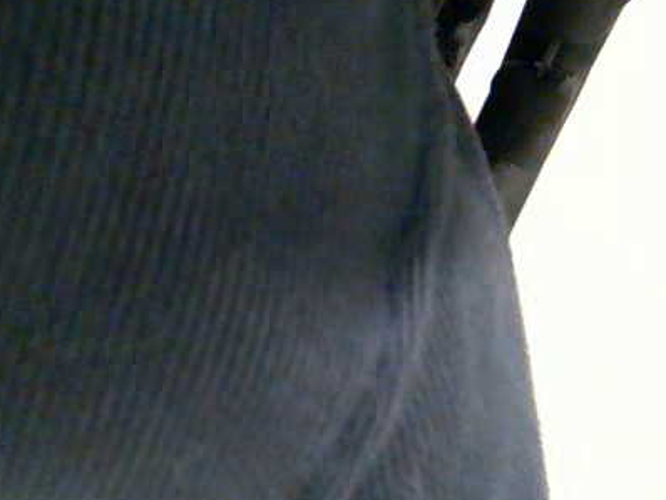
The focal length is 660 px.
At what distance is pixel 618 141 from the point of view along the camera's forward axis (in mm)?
592

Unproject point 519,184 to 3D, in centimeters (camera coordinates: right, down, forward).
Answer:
(3.4, -1.2, 12.6)

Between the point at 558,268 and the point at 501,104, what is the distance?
478 millimetres

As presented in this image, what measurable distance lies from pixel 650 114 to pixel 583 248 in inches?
5.19

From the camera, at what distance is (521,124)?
0.401ft

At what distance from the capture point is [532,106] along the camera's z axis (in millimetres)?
121

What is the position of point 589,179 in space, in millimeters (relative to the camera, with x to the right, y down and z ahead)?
(218, -60, 588)

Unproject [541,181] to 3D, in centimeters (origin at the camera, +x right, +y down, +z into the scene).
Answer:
(18.0, -6.0, 59.5)

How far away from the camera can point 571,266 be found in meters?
0.57

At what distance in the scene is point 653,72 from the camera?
0.60m

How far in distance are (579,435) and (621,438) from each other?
30mm

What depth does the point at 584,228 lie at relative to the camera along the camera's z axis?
0.58 meters

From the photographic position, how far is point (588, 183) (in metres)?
0.59

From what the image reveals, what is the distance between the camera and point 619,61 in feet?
2.00

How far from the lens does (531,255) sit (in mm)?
581
